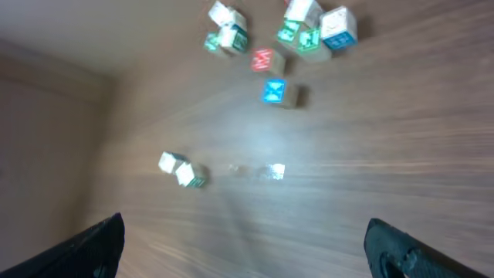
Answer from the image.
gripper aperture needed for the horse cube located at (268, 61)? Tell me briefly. To grasp the horse cube located at (268, 61), the gripper must open about 44 mm.
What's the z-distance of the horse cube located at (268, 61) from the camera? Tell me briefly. The range from the camera to the horse cube located at (268, 61) is 343 mm.
